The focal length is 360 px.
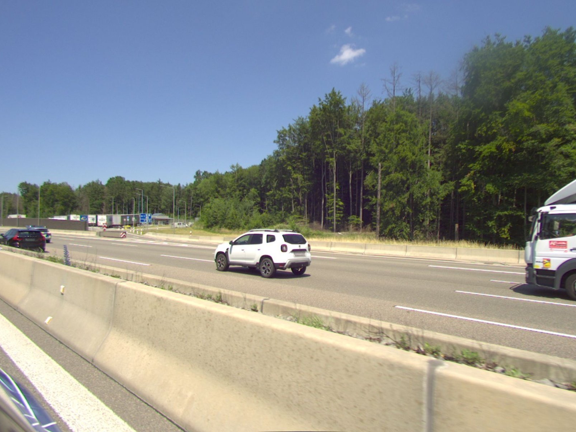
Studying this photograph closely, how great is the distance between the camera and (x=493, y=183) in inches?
1639

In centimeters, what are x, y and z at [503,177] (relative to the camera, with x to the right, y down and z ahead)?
(2630, -456, 4266)

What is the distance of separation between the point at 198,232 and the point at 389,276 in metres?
71.0

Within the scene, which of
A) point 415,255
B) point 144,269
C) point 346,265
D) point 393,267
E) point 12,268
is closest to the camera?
point 12,268

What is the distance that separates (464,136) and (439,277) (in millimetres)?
36888

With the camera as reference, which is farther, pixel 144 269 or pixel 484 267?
pixel 484 267

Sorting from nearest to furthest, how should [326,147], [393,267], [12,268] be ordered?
[12,268]
[393,267]
[326,147]

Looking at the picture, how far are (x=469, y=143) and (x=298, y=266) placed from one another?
133 feet

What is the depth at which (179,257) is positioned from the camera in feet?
71.9

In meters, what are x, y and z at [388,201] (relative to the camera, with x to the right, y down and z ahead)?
(13.22, -1.89, 46.61)

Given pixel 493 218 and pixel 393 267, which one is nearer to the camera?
pixel 393 267

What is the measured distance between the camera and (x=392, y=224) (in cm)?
4560

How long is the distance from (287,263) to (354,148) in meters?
60.9

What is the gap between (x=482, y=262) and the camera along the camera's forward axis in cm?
2087

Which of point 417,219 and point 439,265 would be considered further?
point 417,219

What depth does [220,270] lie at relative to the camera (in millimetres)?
14581

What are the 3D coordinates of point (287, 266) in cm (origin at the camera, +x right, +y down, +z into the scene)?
(0, 163, 1193)

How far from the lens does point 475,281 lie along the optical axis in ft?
41.5

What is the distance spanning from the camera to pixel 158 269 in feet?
48.6

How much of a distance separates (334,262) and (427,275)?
17.3 feet

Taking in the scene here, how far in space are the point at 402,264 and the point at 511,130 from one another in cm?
3196

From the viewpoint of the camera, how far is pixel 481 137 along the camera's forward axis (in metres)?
45.1

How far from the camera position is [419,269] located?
1642 centimetres
